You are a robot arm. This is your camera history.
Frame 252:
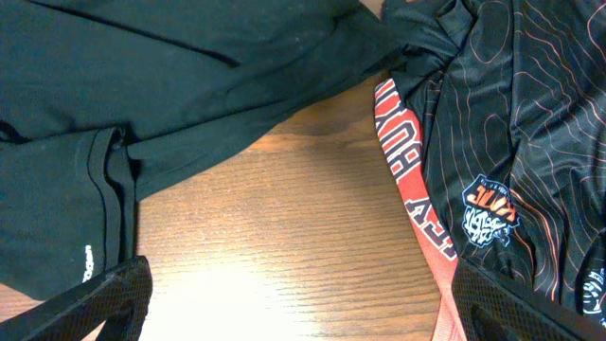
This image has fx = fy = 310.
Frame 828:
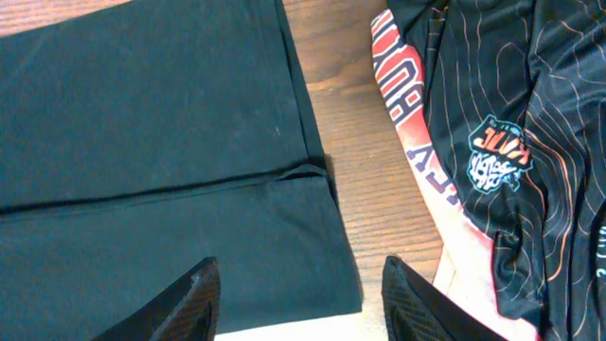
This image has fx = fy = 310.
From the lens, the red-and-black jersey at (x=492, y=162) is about 0.238 m away.
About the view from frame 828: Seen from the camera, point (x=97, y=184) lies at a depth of 0.279 m.
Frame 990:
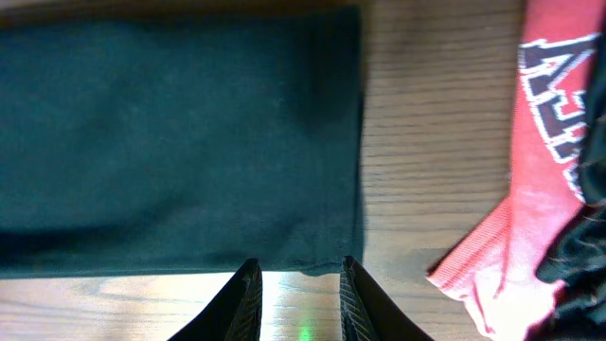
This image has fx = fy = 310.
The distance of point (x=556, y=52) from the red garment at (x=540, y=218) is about 0.093 m.
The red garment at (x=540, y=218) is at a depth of 0.166 m.
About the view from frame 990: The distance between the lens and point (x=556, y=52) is 0.116 m.
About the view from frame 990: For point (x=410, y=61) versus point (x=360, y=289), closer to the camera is point (x=360, y=289).
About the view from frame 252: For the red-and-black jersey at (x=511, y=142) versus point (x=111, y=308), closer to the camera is point (x=111, y=308).
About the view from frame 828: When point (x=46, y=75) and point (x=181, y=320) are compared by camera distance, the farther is point (x=46, y=75).
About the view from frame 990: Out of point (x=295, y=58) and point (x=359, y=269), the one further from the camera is point (x=295, y=58).
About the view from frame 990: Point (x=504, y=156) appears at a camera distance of 0.154 m.
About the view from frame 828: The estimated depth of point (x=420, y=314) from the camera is 0.067 m.
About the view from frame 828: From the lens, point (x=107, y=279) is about 0.278 m away.
